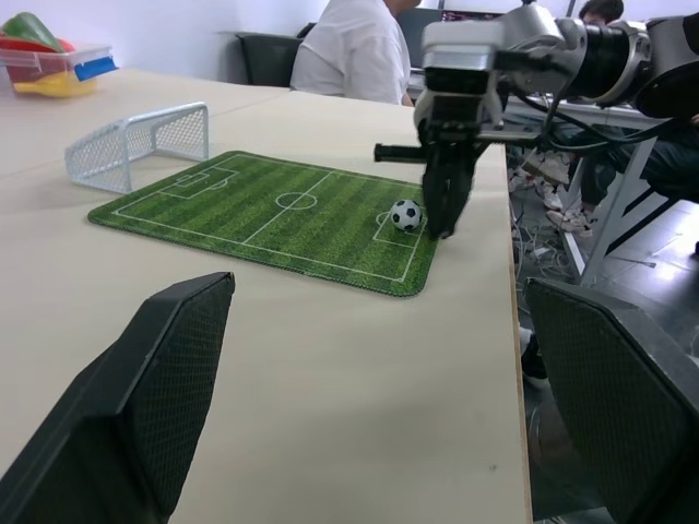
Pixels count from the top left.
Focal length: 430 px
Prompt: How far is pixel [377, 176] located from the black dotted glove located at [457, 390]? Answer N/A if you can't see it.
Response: N/A

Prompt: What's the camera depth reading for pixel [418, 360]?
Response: 200 mm.

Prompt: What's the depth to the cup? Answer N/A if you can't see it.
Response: N/A

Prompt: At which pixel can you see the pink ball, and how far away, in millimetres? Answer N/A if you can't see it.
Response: N/A

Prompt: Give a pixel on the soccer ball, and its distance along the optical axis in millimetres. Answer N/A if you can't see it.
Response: [405, 214], 314 mm

